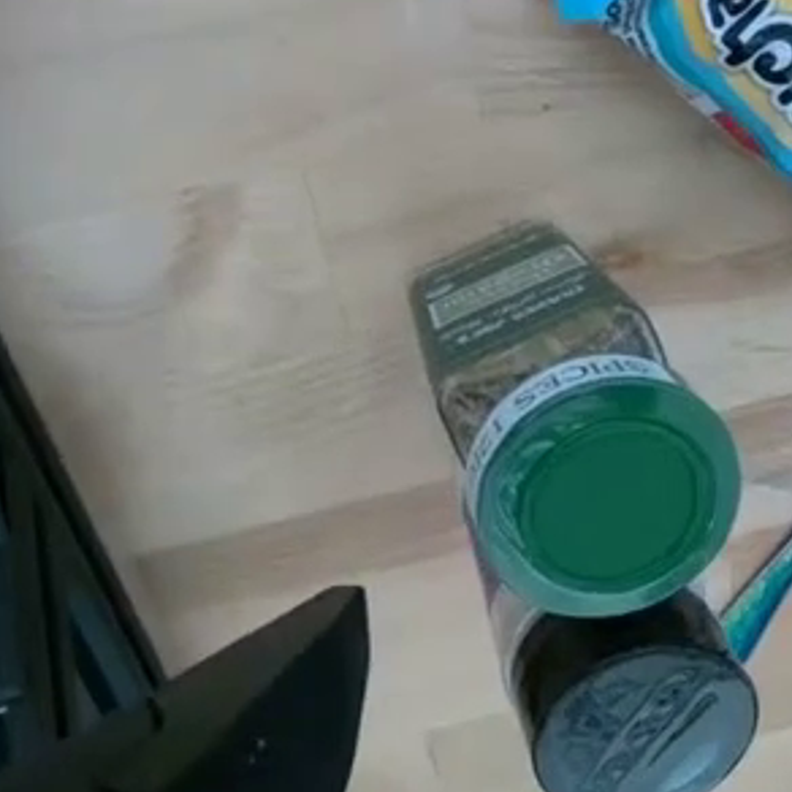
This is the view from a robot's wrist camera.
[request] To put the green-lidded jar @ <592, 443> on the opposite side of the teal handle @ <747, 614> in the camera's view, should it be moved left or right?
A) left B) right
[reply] B) right
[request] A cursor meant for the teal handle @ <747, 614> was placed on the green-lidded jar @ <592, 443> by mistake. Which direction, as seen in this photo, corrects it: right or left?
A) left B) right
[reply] B) right
